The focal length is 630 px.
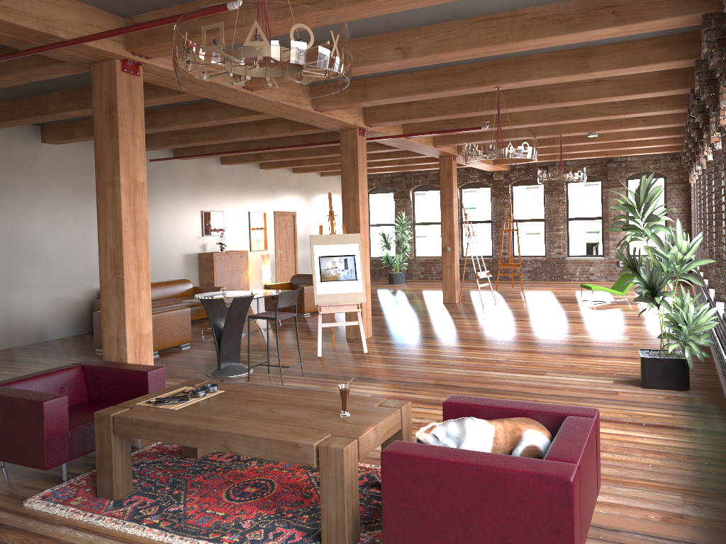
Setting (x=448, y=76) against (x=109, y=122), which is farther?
(x=448, y=76)

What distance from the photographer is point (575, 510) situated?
2582 mm

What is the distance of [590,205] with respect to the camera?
1661cm

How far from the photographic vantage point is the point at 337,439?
3.24 meters

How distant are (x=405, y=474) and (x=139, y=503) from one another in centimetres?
187

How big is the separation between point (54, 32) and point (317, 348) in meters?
4.87

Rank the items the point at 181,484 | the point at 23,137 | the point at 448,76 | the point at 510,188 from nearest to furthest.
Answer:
1. the point at 181,484
2. the point at 448,76
3. the point at 23,137
4. the point at 510,188

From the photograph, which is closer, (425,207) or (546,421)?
(546,421)

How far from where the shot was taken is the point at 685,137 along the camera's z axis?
10.1 meters

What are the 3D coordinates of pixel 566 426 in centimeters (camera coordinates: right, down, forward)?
(104, 94, 321)

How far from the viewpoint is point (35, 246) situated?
9765 millimetres

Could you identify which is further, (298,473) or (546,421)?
(298,473)

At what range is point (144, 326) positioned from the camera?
211 inches

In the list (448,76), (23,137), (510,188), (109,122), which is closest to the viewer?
(109,122)

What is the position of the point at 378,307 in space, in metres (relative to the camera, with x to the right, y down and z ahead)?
(0.33, 1.32, 12.91)

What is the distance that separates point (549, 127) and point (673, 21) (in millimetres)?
6074

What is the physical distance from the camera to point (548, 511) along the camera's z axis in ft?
8.50

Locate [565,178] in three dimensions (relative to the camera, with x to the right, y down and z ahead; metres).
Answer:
(3.34, -1.06, 10.36)

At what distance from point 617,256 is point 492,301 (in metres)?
7.06

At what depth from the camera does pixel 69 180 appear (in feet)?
33.9

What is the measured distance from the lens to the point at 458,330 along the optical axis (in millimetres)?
9764

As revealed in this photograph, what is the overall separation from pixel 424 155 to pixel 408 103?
4633 mm

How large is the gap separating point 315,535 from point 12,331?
7.88 meters
